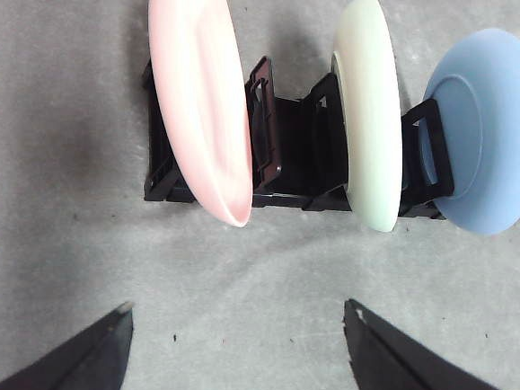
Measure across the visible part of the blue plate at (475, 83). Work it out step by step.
Real size ≈ 18.4 cm
Opposite edges: (472, 35), (472, 230)
Apparent size = 230 − 35 = 195 px
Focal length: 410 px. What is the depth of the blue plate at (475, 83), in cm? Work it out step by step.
Distance = focal length × real size ÷ apparent size = 410 × 18.4 ÷ 195 = 38.7 cm
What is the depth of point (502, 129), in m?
0.344
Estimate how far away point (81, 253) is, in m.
0.314
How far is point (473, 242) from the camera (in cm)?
52.6
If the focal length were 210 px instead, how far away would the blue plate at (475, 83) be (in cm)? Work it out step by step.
Distance = focal length × real size ÷ apparent size = 210 × 18.4 ÷ 195 = 19.8 cm
